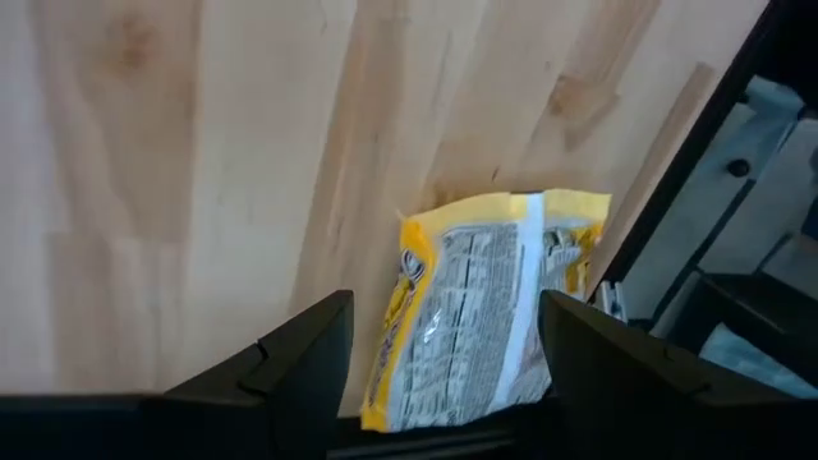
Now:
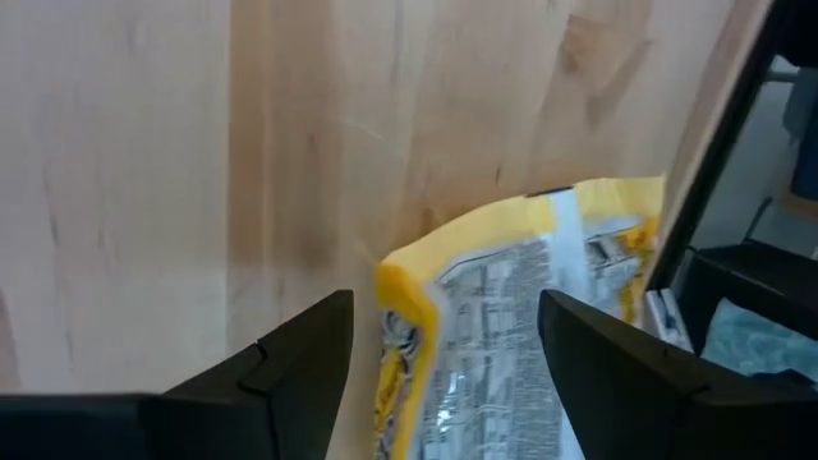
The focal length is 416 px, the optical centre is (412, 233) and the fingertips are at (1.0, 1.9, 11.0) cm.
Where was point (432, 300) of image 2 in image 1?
[435, 248]
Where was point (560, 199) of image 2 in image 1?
[533, 199]
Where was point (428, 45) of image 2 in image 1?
[457, 90]
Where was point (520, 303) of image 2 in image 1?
[492, 262]
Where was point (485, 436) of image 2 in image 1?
[455, 348]
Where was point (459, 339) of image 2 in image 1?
[448, 279]
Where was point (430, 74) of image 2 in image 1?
[457, 106]
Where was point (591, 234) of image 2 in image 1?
[550, 226]
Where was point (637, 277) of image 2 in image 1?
[583, 264]
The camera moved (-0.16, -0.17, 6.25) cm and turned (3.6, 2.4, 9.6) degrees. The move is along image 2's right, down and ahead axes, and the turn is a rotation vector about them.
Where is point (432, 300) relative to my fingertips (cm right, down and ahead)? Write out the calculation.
In image 1: (435, 248)
Lens distortion: small
Without the rotation = (435, 248) rotated by (-3.6, -2.4, -9.6) degrees = (422, 271)
Parallax in y = 271 - 300 = -29 px
Pixels from centre = 271 - 233 = 38 px
Depth = (focal length * move down - pixels from centre * move ahead) / parallax = (416 * (-0.17) - 38 * 6.25) / (-29) = (-70.72 - 237.5) / (-29) = -308.22 / (-29) = 10.6 cm
Right of the camera = (x - centre x) * depth / focal length = (432 - 412) * 10.6 / 416 = 0.5 cm
Down from the camera = (y - centre y) * depth / focal length = (300 - 233) * 10.6 / 416 = 1.7 cm
Offset = (right, down, depth) - fingertips = (0.5, 1.7, 10.6) - (1.0, 1.9, 11.0) = (-0.5, -0.2, -0.4) cm
Between the fingers? yes
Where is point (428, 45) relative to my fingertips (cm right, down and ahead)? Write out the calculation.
In image 1: (457, 90)
Lens distortion: small
Without the rotation = (457, 90) rotated by (-3.6, -2.4, -9.6) degrees = (417, 115)
Parallax in y = 115 - 45 = 70 px
Pixels from centre = 115 - 233 = -118 px
Depth = (focal length * move down - pixels from centre * move ahead) / parallax = (416 * (-0.17) - (-118) * 6.25) / 70 = (-70.72 - (-737.5)) / 70 = 666.78 / 70 = 9.5 cm
Right of the camera = (x - centre x) * depth / focal length = (428 - 412) * 9.5 / 416 = 0.4 cm
Down from the camera = (y - centre y) * depth / focal length = (45 - 233) * 9.5 / 416 = -4.3 cm
Offset = (right, down, depth) - fingertips = (0.4, -4.3, 9.5) - (1.0, 1.9, 11.0) = (-0.6, -6.2, -1.5) cm
Between the fingers? no
